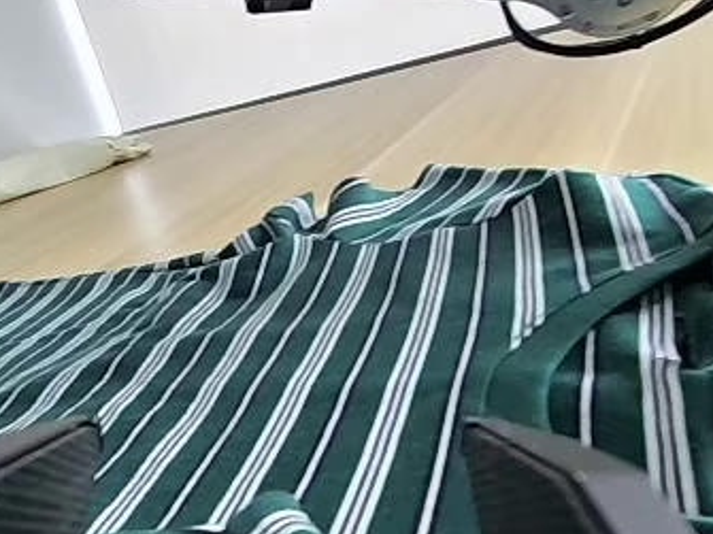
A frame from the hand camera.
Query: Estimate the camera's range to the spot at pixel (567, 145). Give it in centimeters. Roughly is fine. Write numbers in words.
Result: Forty-four centimetres.
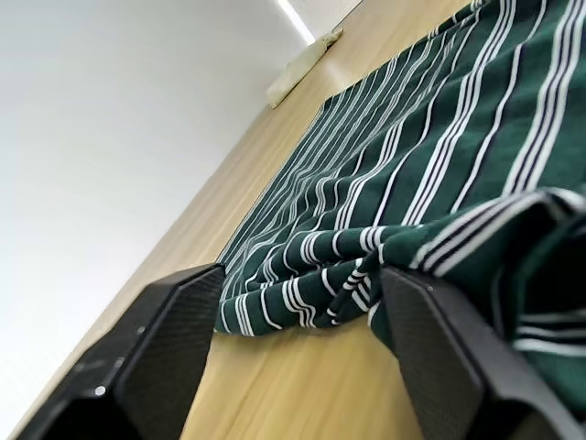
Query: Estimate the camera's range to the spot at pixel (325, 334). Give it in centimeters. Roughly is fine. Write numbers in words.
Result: Fourteen centimetres.
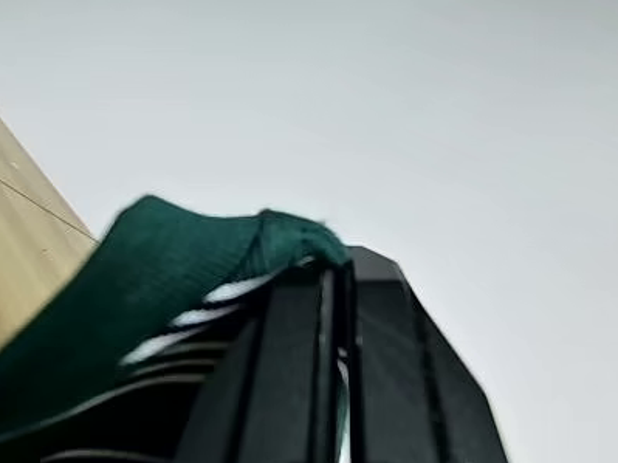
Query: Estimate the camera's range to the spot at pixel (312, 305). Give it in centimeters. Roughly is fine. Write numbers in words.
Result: Seven centimetres.
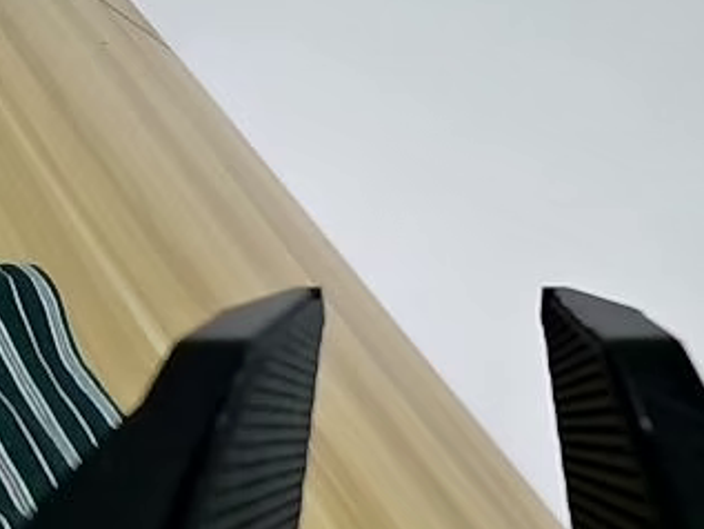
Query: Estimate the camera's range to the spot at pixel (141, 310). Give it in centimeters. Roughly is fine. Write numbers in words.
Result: Thirty-eight centimetres.
